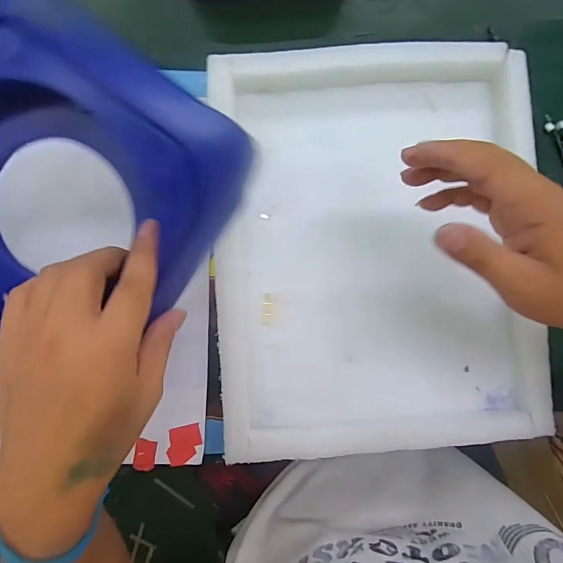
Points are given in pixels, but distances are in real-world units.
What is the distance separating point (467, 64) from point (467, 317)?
23.4 cm

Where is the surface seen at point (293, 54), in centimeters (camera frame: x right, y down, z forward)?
(1.3, -21.1, 37.7)

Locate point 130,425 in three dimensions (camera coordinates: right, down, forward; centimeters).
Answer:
(-8.6, 8.3, 23.1)

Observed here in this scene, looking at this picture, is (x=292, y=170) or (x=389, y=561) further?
(x=292, y=170)

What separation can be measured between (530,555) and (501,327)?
17.8 cm

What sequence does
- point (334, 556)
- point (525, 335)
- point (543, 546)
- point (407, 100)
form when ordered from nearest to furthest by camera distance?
point (543, 546), point (334, 556), point (525, 335), point (407, 100)

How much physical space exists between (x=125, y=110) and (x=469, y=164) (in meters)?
0.192

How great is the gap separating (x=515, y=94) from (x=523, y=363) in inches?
9.81

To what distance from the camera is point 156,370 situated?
0.845 ft

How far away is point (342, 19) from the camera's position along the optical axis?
43.6cm

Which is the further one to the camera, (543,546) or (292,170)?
(292,170)

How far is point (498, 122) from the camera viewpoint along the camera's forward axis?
14.41 inches

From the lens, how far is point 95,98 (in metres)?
0.218

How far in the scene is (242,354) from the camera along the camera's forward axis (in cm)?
34.9

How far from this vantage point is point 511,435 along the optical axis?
33.2cm

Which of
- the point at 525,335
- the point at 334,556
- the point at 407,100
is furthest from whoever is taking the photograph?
the point at 407,100

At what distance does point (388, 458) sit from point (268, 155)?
34.7 cm

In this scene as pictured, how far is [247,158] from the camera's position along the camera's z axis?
26.6 centimetres

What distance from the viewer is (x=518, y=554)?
267 mm

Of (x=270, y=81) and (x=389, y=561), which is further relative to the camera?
(x=270, y=81)

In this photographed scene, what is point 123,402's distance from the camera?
22.2 centimetres

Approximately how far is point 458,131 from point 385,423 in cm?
28.6

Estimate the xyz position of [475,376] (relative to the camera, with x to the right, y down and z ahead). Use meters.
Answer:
(0.182, 0.089, 0.354)
